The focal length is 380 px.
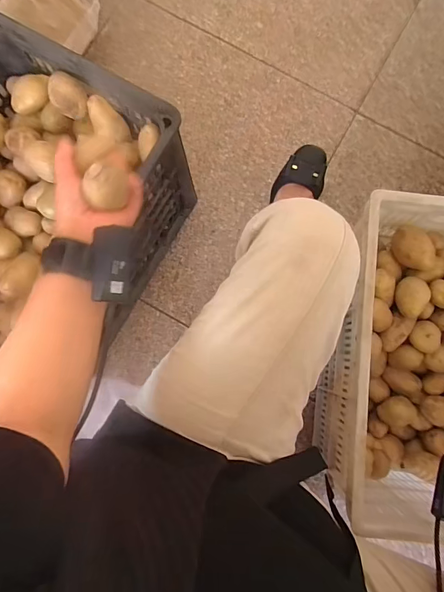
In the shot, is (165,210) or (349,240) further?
(165,210)

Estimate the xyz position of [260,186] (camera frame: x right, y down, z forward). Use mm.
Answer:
(85, -239, 834)

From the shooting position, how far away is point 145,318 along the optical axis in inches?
30.90

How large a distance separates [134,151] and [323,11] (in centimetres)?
64.4

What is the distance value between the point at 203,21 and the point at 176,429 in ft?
3.055

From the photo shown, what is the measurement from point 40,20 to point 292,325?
0.764 m

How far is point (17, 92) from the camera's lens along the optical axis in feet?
1.981

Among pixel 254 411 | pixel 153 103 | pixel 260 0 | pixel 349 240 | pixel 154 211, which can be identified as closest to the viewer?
pixel 349 240

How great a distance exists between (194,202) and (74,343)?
0.521 metres

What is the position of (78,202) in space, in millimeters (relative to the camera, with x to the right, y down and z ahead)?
(-145, -94, 390)

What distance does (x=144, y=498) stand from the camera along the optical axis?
15.05 inches

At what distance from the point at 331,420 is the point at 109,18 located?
1.004 meters

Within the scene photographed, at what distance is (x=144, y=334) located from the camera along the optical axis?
784mm

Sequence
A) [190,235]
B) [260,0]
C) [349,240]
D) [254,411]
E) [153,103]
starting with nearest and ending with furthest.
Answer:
[349,240] < [254,411] < [153,103] < [190,235] < [260,0]

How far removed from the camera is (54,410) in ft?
1.059

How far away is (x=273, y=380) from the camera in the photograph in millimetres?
351

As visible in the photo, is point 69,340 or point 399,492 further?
point 399,492

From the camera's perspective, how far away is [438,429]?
0.672 metres

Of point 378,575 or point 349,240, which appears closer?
point 349,240

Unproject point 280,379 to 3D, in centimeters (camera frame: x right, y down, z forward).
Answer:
(5.7, 8.1, 35.8)

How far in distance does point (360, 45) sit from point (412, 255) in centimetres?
59.7

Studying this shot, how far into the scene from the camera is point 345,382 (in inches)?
24.23

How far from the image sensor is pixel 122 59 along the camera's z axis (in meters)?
0.879
